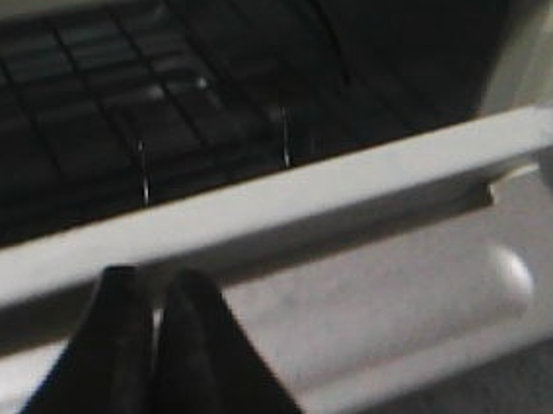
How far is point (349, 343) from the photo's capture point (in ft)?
0.516

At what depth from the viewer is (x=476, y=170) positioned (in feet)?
0.568

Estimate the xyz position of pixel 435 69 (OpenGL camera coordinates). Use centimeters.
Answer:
(5.2, 4.5, -32.0)

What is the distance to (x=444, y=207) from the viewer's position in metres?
0.179

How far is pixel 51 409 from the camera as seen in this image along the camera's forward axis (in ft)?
0.270

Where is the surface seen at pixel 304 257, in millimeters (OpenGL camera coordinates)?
(4, -8, -163)

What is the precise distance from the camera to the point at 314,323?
15.7cm

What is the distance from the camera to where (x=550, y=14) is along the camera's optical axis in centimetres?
24.7

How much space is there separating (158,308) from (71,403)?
0.048m

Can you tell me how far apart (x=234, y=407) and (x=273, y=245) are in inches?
2.90

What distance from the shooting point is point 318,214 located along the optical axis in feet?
0.511

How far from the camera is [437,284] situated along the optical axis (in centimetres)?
16.7

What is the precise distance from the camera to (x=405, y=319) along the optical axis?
6.38 inches

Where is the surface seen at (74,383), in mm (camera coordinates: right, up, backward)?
(-18, -15, -86)

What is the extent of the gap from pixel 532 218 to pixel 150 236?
2.89 inches

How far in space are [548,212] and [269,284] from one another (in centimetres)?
5.6
